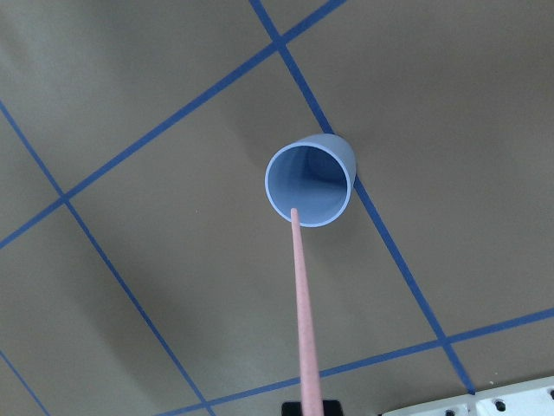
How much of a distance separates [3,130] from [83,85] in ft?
0.582

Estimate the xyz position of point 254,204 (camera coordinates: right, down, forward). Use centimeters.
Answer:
(-3.0, -0.3, 49.8)

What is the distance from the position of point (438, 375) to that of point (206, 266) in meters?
0.330

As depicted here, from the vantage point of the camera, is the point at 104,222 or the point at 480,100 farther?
the point at 104,222

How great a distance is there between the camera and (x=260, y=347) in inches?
22.68

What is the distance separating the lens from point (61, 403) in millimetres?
794

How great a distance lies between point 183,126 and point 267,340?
12.31 inches

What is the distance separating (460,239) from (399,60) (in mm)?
199

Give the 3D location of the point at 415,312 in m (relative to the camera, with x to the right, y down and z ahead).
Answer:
(0.164, 0.126, 0.478)

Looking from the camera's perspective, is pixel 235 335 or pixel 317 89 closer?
pixel 317 89

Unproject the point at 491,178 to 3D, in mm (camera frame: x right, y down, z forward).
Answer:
(214, -29, 401)

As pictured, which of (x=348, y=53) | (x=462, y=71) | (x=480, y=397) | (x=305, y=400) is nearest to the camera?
(x=305, y=400)

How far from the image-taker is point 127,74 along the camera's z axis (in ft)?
1.610

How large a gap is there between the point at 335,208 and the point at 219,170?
0.181 m

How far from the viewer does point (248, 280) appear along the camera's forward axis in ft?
1.774

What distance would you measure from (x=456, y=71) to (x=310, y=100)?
0.475 ft

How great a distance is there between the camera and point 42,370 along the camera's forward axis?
0.775m

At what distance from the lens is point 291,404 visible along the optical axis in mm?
151

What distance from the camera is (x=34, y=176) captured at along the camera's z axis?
601mm

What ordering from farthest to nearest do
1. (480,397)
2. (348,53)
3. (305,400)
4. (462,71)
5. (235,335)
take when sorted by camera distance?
(235,335)
(480,397)
(348,53)
(462,71)
(305,400)

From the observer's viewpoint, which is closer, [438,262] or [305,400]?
[305,400]

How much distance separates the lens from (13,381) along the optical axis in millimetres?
821

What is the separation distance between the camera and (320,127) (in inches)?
17.24
